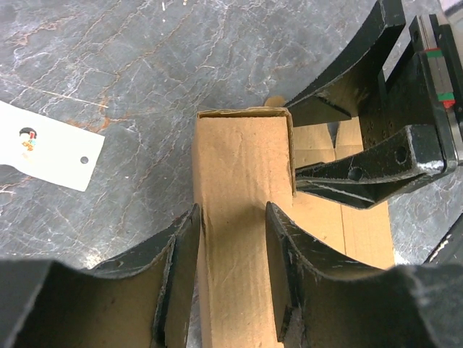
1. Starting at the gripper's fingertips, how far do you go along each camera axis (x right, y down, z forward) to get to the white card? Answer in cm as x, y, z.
(-13.0, -3.6, 5.6)
